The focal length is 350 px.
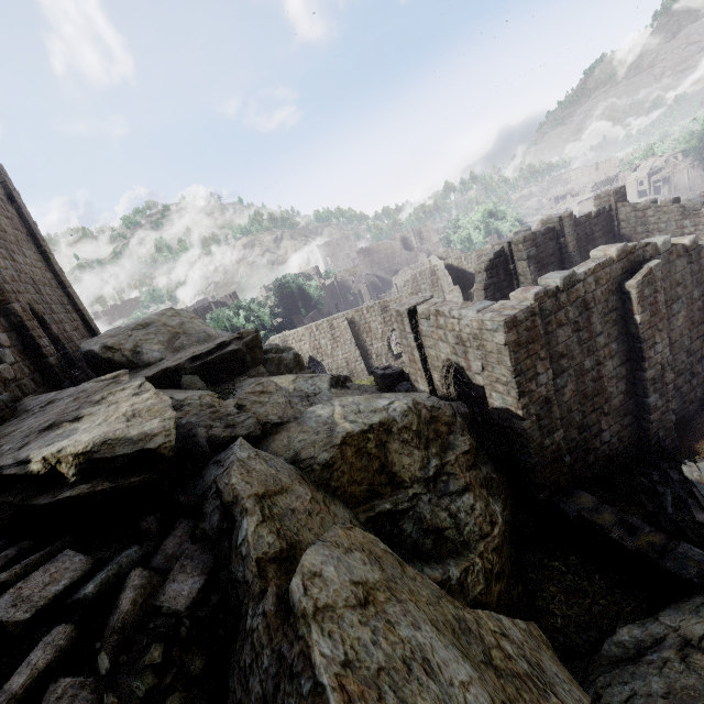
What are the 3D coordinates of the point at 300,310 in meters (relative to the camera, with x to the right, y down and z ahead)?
(-8.60, -6.94, 59.19)

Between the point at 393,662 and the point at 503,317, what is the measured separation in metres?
7.85

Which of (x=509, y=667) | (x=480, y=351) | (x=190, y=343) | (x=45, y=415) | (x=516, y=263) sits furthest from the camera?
(x=516, y=263)

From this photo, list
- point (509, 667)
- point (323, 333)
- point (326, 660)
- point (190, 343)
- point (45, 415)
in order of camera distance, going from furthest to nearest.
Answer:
point (323, 333), point (190, 343), point (45, 415), point (509, 667), point (326, 660)

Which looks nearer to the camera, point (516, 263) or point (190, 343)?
point (190, 343)

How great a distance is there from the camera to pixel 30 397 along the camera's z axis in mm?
9531

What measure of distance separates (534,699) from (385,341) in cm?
2846

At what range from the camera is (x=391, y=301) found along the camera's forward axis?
3070 cm

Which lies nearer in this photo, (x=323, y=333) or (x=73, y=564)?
(x=73, y=564)

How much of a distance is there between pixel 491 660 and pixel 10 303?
612 inches

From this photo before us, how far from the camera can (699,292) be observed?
41.1ft

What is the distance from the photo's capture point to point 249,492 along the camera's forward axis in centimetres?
500

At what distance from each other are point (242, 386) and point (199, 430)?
481cm

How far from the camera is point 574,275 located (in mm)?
9969

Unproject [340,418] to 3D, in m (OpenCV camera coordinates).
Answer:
(-0.26, 1.48, 7.81)

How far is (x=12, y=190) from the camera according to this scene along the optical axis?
59.6 feet

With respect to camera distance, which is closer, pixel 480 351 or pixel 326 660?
pixel 326 660

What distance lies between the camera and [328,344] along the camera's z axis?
108ft

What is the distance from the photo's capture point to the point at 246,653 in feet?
10.3

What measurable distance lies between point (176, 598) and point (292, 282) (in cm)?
5566

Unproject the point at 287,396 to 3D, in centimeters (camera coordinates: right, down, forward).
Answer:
(-169, 117, 922)

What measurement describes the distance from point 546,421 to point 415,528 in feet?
18.1

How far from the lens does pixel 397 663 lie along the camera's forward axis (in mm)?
2939
